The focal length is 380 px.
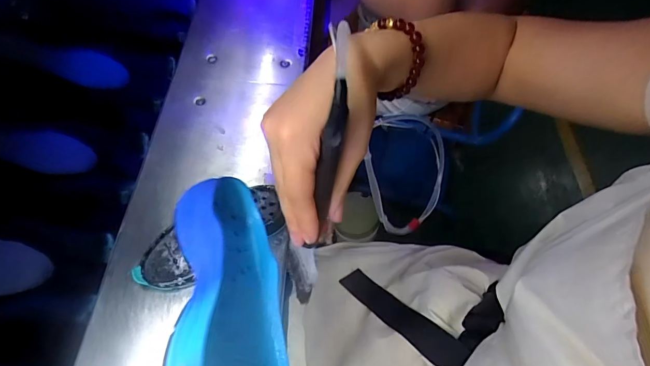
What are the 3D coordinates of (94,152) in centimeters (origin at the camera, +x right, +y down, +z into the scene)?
(-39.1, -5.1, 64.4)

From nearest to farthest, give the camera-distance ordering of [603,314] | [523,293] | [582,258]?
1. [603,314]
2. [582,258]
3. [523,293]

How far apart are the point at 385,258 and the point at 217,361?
0.327 metres

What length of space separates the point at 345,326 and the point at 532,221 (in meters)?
1.417

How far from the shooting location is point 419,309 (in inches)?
15.49

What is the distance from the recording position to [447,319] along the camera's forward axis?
0.375 m

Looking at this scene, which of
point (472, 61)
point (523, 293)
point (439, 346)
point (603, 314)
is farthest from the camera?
point (439, 346)

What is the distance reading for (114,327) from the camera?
0.471 meters

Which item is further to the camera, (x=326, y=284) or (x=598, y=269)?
(x=326, y=284)

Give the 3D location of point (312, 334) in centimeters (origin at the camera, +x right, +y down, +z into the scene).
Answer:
(-1.5, 17.5, 44.0)

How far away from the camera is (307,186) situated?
0.227m

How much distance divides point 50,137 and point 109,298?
1.074 ft

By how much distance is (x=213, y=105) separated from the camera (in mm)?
655

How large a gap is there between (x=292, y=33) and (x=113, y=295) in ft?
1.832

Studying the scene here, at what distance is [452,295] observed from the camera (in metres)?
0.383

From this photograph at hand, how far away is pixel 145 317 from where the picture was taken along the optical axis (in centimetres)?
48.2

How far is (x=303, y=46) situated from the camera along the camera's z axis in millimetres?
750

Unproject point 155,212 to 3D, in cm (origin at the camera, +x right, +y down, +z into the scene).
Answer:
(-24.4, 4.2, 54.6)

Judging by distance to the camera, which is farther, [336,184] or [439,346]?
[439,346]

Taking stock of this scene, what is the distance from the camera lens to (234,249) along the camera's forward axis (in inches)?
12.05

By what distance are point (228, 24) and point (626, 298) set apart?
781mm

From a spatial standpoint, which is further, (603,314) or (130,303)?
(130,303)

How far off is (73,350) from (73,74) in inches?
20.10
